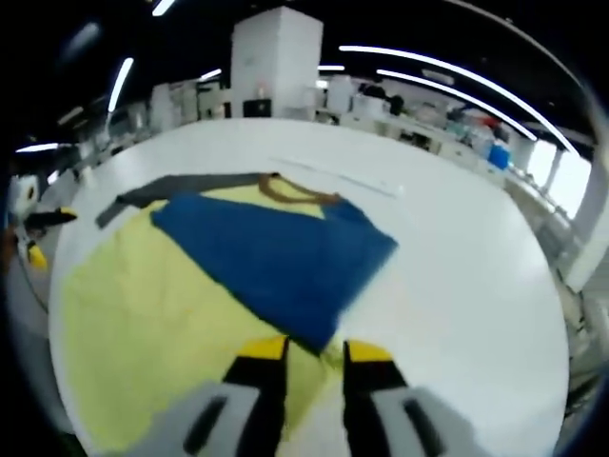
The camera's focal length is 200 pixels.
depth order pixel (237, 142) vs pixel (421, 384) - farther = pixel (237, 142)
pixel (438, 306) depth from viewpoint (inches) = 6.2
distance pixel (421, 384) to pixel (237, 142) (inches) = 27.8
